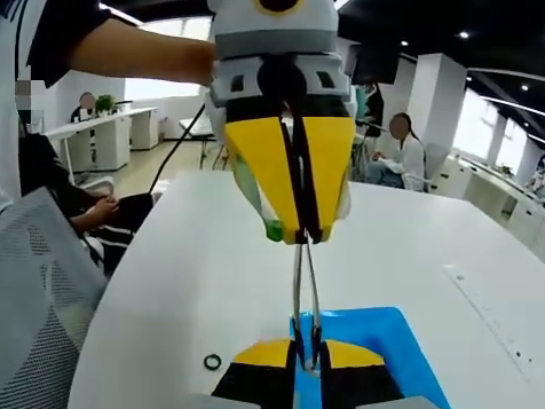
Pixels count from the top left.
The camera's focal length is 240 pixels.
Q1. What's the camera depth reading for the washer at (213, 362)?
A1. 200 millimetres.

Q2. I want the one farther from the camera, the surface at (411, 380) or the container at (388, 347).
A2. The container at (388, 347).

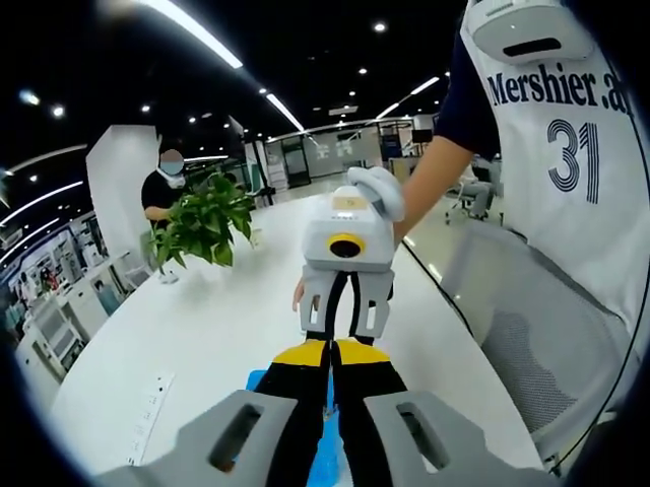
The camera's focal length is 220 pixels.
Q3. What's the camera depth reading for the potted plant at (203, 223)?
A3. 512 millimetres.

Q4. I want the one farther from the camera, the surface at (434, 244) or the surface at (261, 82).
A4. The surface at (261, 82).

